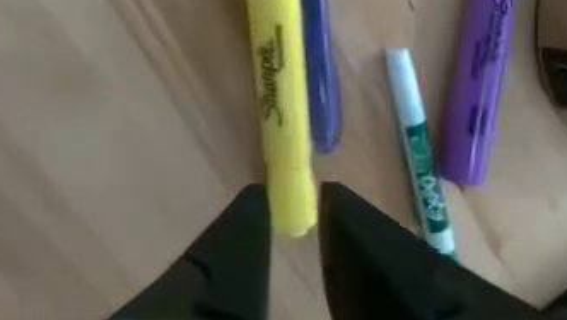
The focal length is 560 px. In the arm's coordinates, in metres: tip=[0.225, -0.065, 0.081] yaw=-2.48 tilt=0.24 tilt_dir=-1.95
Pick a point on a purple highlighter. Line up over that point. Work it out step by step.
Purple highlighter: pixel (489, 24)
Spot straight below the gripper: (219, 99)
Gap right in the image ~ 0.101 m
Gap up in the image ~ 0.027 m
Image right, in the arm's axes = (cos(yaw), sin(yaw)) = (cos(-2.48), sin(-2.48)) = (-0.789, -0.614)
Image up, in the arm's axes = (-sin(yaw), cos(yaw)) = (0.614, -0.789)
Move = gap right * image right + gap up * image up = 0.101 * (-0.789, -0.614) + 0.027 * (0.614, -0.789) = (-0.063, -0.083) m
Target = tip + move = (0.225, -0.065) + (-0.063, -0.083) = (0.162, -0.148) m
Length of the move = sqrt((-0.063)**2 + (-0.083)**2) = 0.104 m
Lined up to begin with (within 0.02 m)? 0.104 >= 0.02, so no
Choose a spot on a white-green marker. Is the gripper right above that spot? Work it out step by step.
White-green marker: pixel (420, 153)
Spot straight below the gripper: (219, 99)
Gap right in the image ~ 0.080 m
Gap up in the image ~ -0.024 m
Image right, in the arm's axes = (cos(yaw), sin(yaw)) = (cos(-2.48), sin(-2.48)) = (-0.789, -0.614)
Image up, in the arm's axes = (-sin(yaw), cos(yaw)) = (0.614, -0.789)
Move = gap right * image right + gap up * image up = 0.080 * (-0.789, -0.614) + (-0.024) * (0.614, -0.789) = (-0.078, -0.030) m
Target = tip + move = (0.225, -0.065) + (-0.078, -0.030) = (0.147, -0.095) m
Length of the move = sqrt((-0.078)**2 + (-0.030)**2) = 0.084 m
Lined up (within 0.02 m)? 0.084 >= 0.02, so no
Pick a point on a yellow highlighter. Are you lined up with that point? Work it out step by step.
Yellow highlighter: pixel (270, 59)
Spot straight below the gripper: (219, 99)
Gap right in the image ~ 0.015 m
Gap up in the image ~ 0.016 m
Image right, in the arm's axes = (cos(yaw), sin(yaw)) = (cos(-2.48), sin(-2.48)) = (-0.789, -0.614)
Image up, in the arm's axes = (-sin(yaw), cos(yaw)) = (0.614, -0.789)
Move = gap right * image right + gap up * image up = 0.015 * (-0.789, -0.614) + 0.016 * (0.614, -0.789) = (-0.002, -0.022) m
Target = tip + move = (0.225, -0.065) + (-0.002, -0.022) = (0.223, -0.087) m
Length of the move = sqrt((-0.002)**2 + (-0.022)**2) = 0.022 m
Lined up (within 0.02 m)? 0.022 >= 0.02, so no
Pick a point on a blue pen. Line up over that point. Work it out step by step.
Blue pen: pixel (316, 24)
Spot straight below the gripper: (219, 99)
Gap right in the image ~ 0.034 m
Gap up in the image ~ 0.027 m
Image right, in the arm's axes = (cos(yaw), sin(yaw)) = (cos(-2.48), sin(-2.48)) = (-0.789, -0.614)
Image up, in the arm's axes = (-sin(yaw), cos(yaw)) = (0.614, -0.789)
Move = gap right * image right + gap up * image up = 0.034 * (-0.789, -0.614) + 0.027 * (0.614, -0.789) = (-0.010, -0.042) m
Target = tip + move = (0.225, -0.065) + (-0.010, -0.042) = (0.215, -0.107) m
Length of the move = sqrt((-0.010)**2 + (-0.042)**2) = 0.043 m
Lined up to begin with (within 0.02 m)? 0.043 >= 0.02, so no
